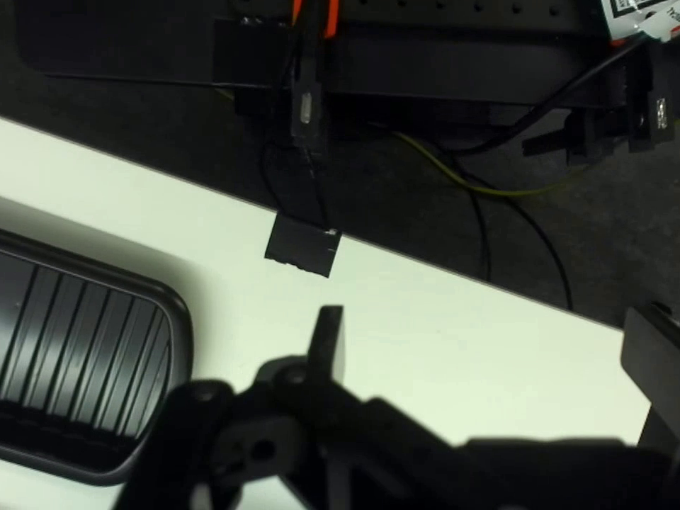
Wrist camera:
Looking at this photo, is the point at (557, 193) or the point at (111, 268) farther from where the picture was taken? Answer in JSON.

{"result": "point at (557, 193)"}

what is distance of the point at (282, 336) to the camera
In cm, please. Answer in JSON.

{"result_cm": 40.6}

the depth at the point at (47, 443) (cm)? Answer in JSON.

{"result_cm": 39.5}

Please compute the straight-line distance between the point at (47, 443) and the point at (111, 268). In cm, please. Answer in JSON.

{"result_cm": 13.8}

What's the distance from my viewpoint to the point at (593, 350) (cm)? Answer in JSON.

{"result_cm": 39.7}

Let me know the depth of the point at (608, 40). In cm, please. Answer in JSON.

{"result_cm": 34.9}

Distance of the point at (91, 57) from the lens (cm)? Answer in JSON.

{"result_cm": 37.1}

